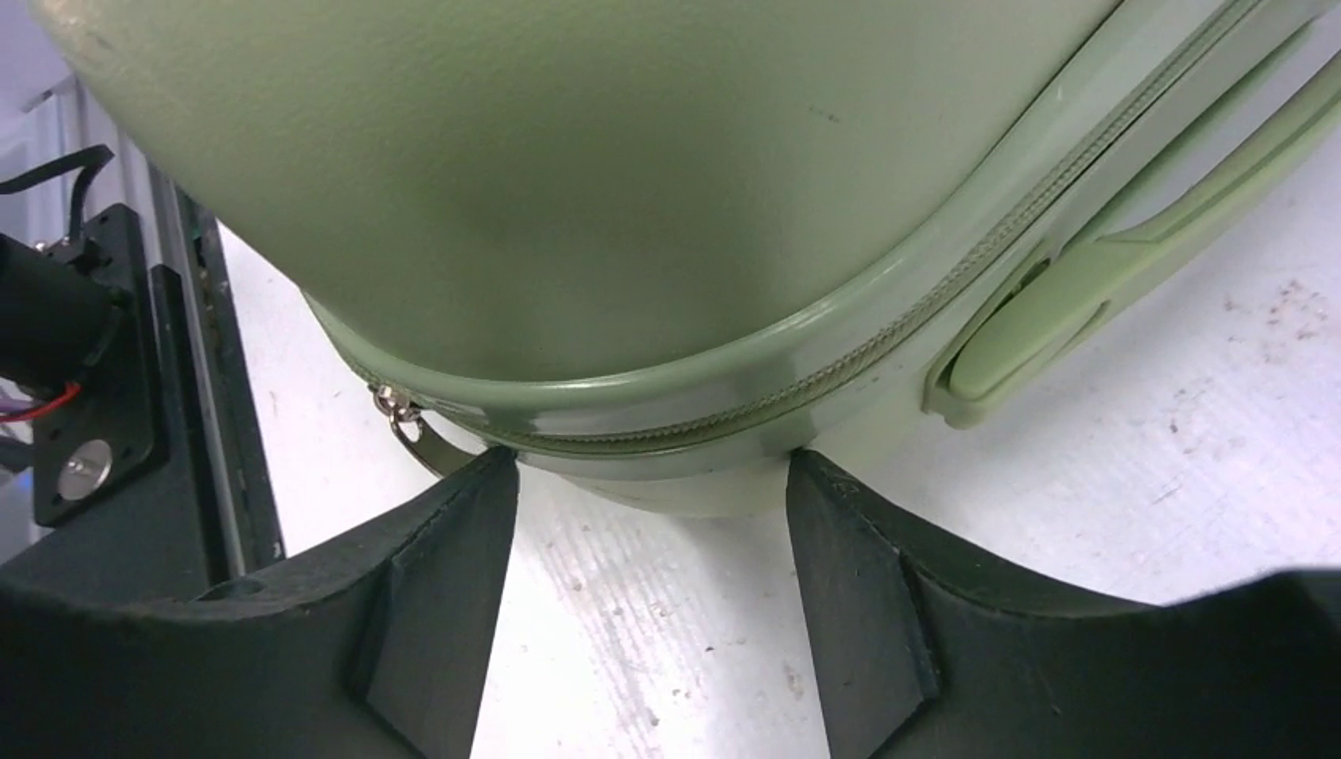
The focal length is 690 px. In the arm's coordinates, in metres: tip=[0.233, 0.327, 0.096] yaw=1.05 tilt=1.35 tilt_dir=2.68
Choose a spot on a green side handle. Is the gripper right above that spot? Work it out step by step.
Green side handle: pixel (1091, 269)
Going straight down, the gripper lands at: (651, 462)
Error right in the picture ≈ 0.099 m
Error up in the picture ≈ 0.037 m
Picture right, in the arm's axes = (cos(yaw), sin(yaw)) = (cos(1.05), sin(1.05)) = (0.498, 0.867)
Picture up, in the arm's axes = (-sin(yaw), cos(yaw)) = (-0.867, 0.498)
Move = error right × picture right + error up × picture up = 0.099 × (0.498, 0.867) + 0.037 × (-0.867, 0.498) = (0.017, 0.104) m
Target = tip + move = (0.233, 0.327) + (0.017, 0.104) = (0.250, 0.431) m
Distance to move = √(0.017² + 0.104²) = 0.105 m
Lined up (within 0.02 m)? 0.105 ≥ 0.02, so no
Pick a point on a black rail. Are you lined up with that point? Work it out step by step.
Black rail: pixel (193, 419)
Going straight down, the gripper lands at: (651, 462)
Error right in the picture ≈ -0.265 m
Error up in the picture ≈ 0.083 m
Picture right, in the arm's axes = (cos(yaw), sin(yaw)) = (cos(1.05), sin(1.05)) = (0.498, 0.867)
Picture up, in the arm's axes = (-sin(yaw), cos(yaw)) = (-0.867, 0.498)
Move = error right × picture right + error up × picture up = -0.265 × (0.498, 0.867) + 0.083 × (-0.867, 0.498) = (-0.204, -0.188) m
Target = tip + move = (0.233, 0.327) + (-0.204, -0.188) = (0.029, 0.139) m
Distance to move = √((-0.204)² + (-0.188)²) = 0.277 m
Lined up (within 0.02 m)? 0.277 ≥ 0.02, so no
